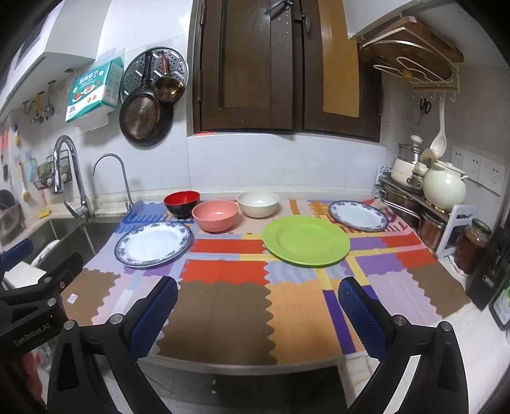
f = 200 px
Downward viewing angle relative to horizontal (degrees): 24 deg
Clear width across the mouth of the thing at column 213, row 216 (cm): 11.6 centimetres
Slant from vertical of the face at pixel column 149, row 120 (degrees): 3 deg
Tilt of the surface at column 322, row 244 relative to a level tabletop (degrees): 6 deg
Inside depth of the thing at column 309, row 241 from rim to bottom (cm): 1.5 centimetres
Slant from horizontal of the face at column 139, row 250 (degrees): 1 deg
